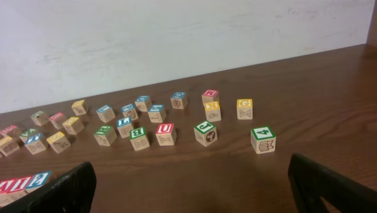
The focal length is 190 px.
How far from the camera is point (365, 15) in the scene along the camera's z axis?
0.558 metres

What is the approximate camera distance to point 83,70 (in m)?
0.601

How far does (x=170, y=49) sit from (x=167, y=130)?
0.314 m

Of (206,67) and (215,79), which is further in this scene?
(206,67)

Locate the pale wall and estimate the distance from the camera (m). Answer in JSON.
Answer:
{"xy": [177, 35], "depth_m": 0.562}

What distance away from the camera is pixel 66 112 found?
1.877 feet

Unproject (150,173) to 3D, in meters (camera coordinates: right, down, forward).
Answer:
(-0.060, 0.112, 0.317)

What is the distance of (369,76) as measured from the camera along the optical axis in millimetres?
435

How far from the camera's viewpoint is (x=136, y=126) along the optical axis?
0.438 meters

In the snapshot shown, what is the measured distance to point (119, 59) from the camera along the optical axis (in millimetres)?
589

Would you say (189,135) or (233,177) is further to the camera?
(189,135)

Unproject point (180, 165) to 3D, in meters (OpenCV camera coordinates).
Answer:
(-0.010, 0.099, 0.319)

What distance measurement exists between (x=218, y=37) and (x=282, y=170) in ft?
1.374

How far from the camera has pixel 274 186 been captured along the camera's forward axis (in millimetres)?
257

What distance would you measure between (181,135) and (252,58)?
1.229ft

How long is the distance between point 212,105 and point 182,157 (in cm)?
12.6

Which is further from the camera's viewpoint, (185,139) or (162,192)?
(185,139)

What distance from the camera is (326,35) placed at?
58.0 centimetres
